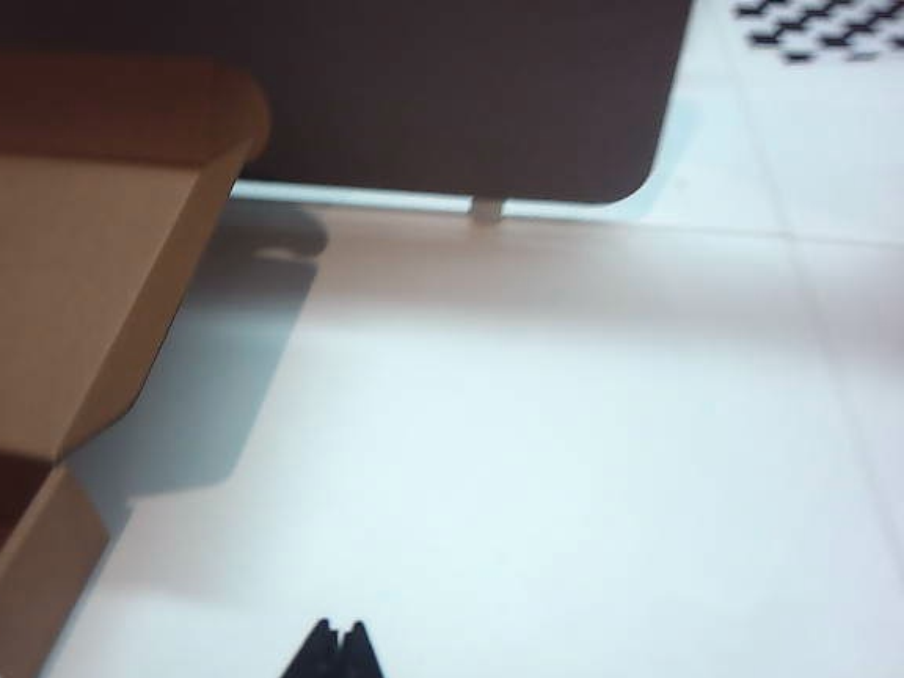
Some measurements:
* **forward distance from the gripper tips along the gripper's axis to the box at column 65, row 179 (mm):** 326
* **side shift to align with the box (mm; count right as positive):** -188
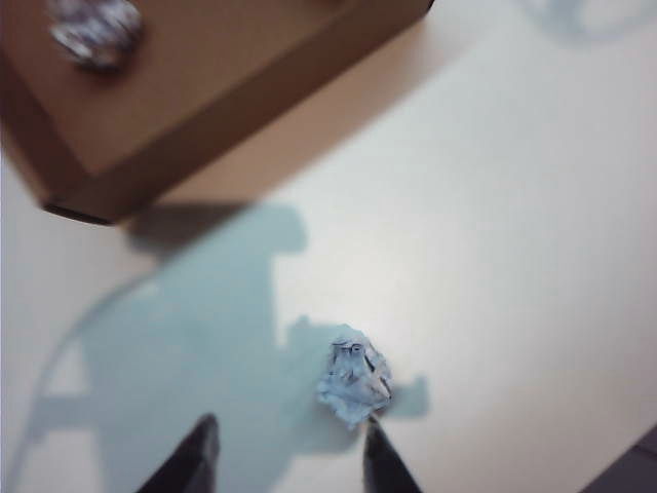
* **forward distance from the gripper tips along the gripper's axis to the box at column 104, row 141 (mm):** 173
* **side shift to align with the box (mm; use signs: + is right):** -113
